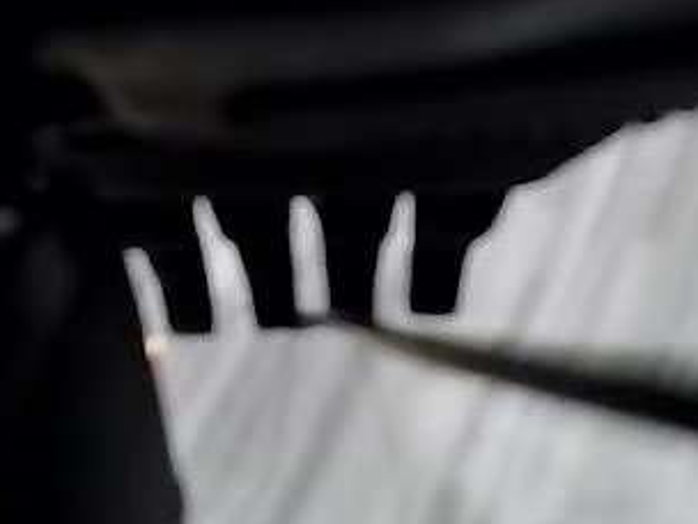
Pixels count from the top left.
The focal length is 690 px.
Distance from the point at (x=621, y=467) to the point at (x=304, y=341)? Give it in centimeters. Around 32.7 centimeters.
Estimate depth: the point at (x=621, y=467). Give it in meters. Around 0.627 meters.
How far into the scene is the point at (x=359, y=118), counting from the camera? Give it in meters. Around 0.065 meters.
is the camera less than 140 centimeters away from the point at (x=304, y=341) Yep.
